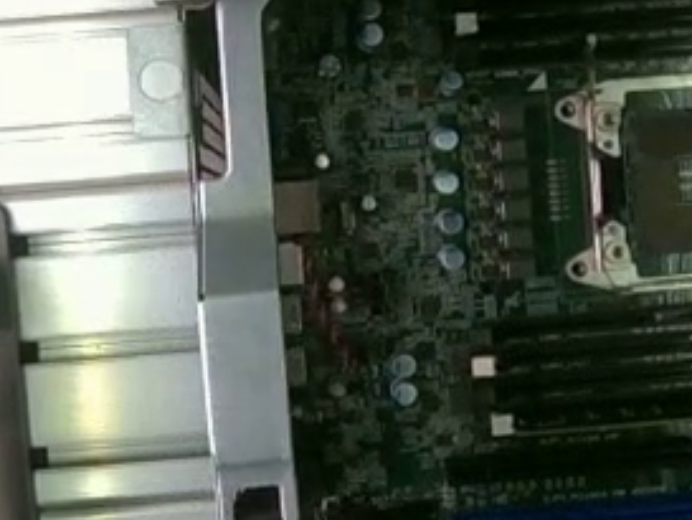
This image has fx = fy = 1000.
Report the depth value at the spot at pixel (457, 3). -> Around 34.1 centimeters
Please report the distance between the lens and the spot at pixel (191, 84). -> Around 21.5 centimeters
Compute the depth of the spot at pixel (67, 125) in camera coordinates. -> Around 36.5 centimeters
